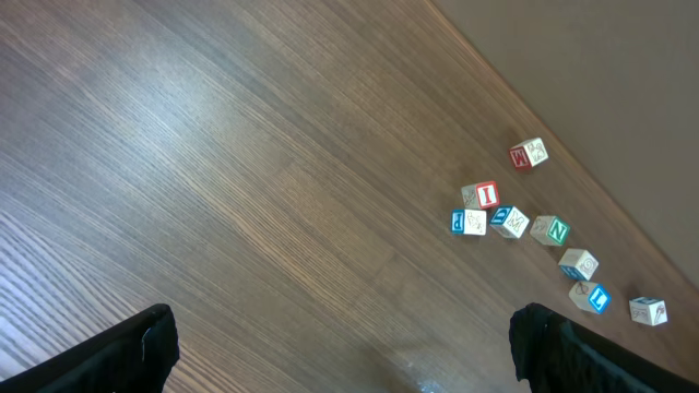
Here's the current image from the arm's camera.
Lateral shift needed to align the end effector with the top cube at (x=528, y=153) in m? 0.230 right
how far is the green-faced cube at (x=549, y=230) off the gripper centerline, left or right in m? 0.260 right
Suppose you drive the end effector forward by 0.5 m. Would you still come up short of the green-faced cube at (x=549, y=230)? No
